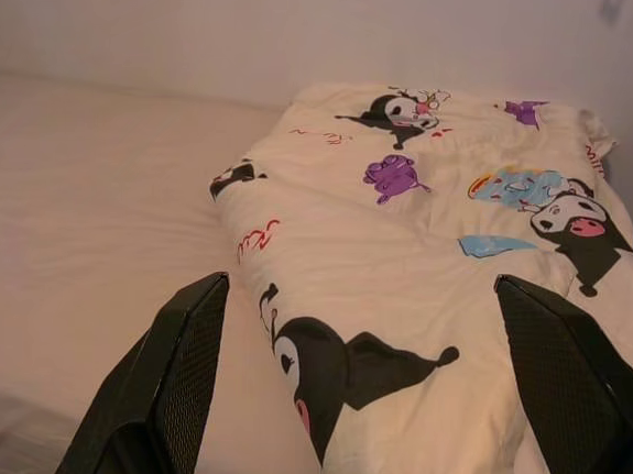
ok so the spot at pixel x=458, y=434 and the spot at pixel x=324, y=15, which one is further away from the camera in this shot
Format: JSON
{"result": "spot at pixel x=324, y=15"}
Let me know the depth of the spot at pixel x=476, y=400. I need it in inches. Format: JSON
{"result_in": 11.9}
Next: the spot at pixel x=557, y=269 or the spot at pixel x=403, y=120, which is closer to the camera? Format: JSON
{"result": "spot at pixel x=557, y=269"}
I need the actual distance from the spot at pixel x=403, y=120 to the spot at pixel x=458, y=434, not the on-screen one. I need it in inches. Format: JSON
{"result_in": 27.5}
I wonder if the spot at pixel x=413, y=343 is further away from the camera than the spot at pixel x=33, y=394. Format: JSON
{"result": false}
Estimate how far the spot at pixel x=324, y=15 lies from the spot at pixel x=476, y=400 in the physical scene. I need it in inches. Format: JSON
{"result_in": 32.6}
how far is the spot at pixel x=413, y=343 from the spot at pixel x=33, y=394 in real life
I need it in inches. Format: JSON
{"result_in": 15.6}
